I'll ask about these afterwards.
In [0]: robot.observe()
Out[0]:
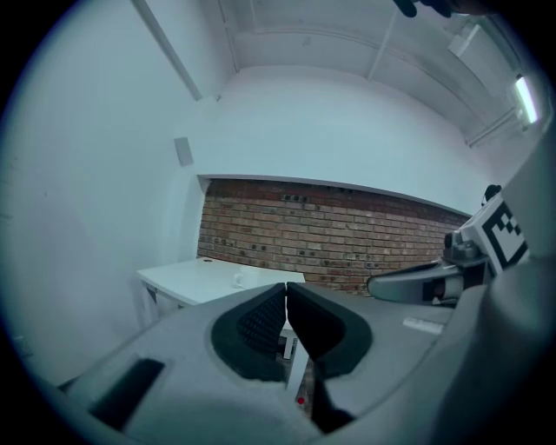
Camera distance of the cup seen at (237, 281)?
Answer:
approx. 53.2 cm
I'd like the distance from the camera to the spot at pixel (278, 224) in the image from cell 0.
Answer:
approx. 96.9 cm
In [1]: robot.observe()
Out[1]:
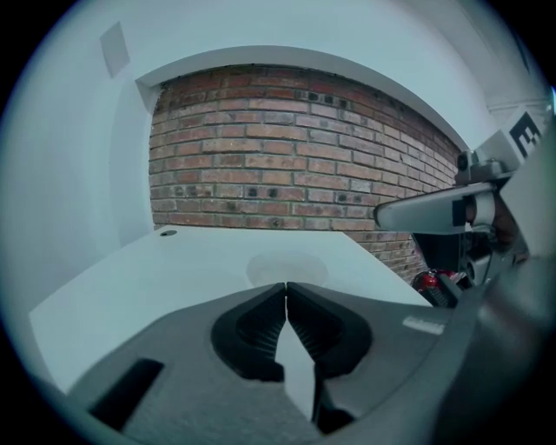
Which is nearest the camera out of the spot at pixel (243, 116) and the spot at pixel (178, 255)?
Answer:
the spot at pixel (178, 255)
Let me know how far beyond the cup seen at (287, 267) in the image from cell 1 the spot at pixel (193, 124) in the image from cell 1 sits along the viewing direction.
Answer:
approx. 9.4 cm
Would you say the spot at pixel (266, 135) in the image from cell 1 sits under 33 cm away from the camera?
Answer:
no
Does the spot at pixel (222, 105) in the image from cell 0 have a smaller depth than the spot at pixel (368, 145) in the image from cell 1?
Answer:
no
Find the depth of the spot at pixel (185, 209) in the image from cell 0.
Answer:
approx. 84.9 cm
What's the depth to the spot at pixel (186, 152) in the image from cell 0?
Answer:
approx. 79.9 cm
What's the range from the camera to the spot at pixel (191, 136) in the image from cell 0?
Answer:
approx. 82.3 cm
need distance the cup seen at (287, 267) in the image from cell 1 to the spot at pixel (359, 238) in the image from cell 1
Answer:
approx. 45.0 cm
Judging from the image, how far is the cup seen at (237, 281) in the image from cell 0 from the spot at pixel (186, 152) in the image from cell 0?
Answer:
approx. 97.7 cm
